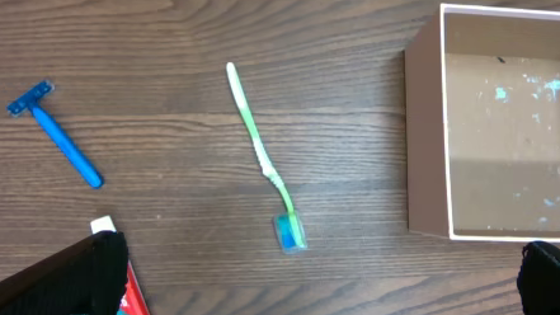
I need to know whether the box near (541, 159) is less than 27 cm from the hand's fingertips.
no
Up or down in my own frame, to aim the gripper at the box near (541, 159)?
down
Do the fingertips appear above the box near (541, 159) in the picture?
no
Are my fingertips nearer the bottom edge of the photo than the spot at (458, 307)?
no
